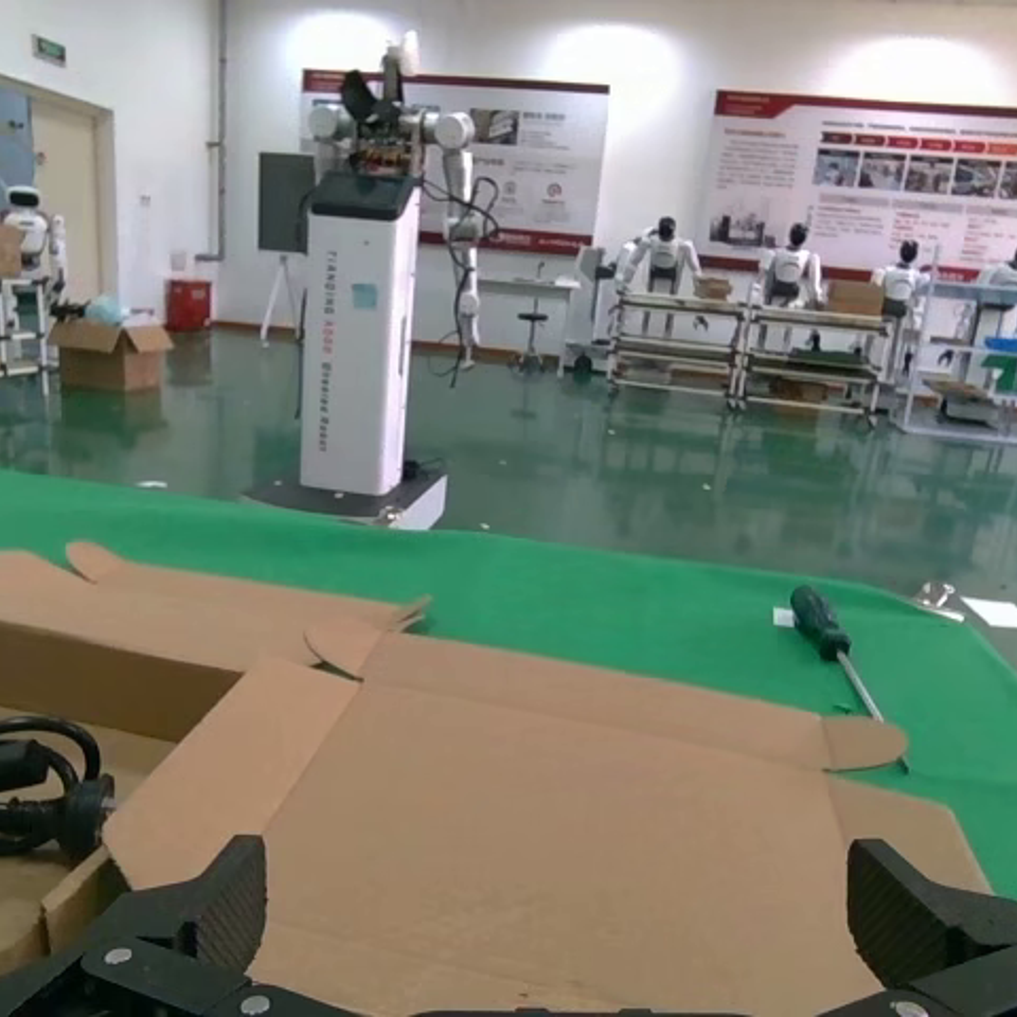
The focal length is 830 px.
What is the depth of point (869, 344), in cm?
584.2
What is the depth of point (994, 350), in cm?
546.4
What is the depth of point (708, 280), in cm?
602.6
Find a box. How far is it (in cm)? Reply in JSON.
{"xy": [111, 359], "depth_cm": 506.2}
